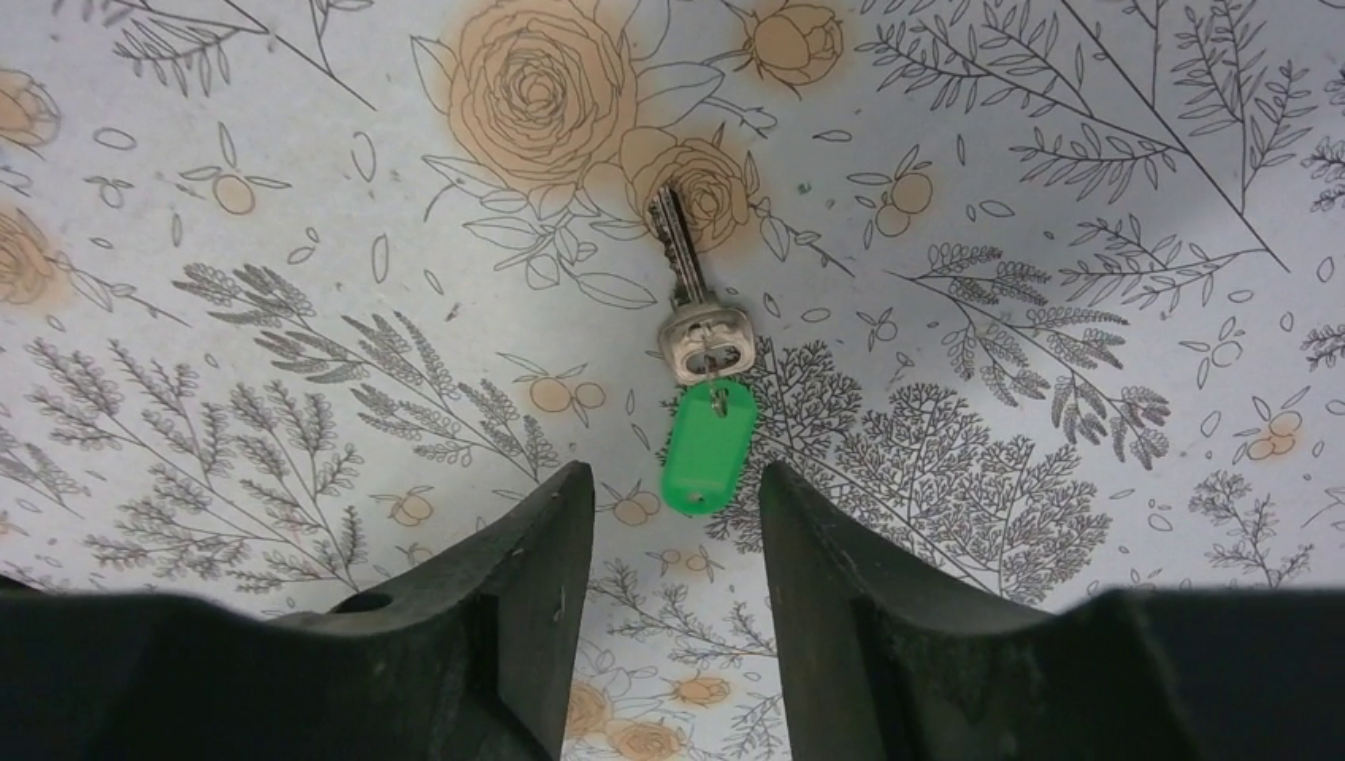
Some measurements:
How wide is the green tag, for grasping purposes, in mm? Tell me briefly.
The estimated width of the green tag is 22 mm.
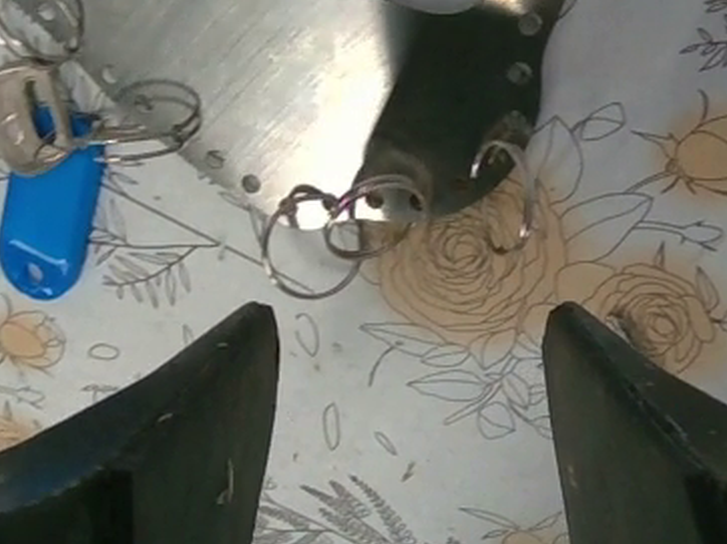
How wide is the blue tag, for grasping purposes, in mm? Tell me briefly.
The estimated width of the blue tag is 22 mm.
